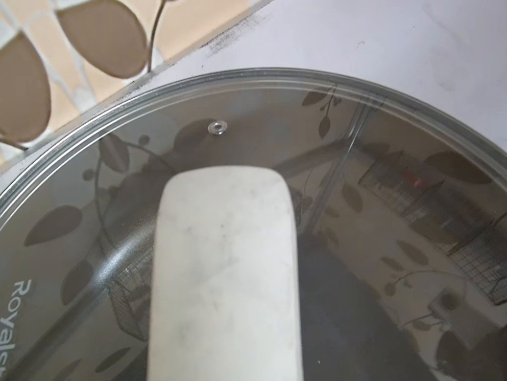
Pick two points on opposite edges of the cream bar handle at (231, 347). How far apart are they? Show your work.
True size ≈ 4.0 cm
Opposite edges: (148, 347), (302, 347)
Apparent size = 302 - 148 = 154 px
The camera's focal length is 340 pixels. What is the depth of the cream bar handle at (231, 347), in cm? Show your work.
Depth = focal length × true size / apparent size = 340 × 4.0 / 154 = 8.8 cm
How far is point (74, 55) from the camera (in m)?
0.341
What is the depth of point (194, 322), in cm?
9.0
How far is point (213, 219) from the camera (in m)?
0.102
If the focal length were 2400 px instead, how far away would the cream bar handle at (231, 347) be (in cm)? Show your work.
Depth = focal length × true size / apparent size = 2400 × 4.0 / 154 = 62.3 cm
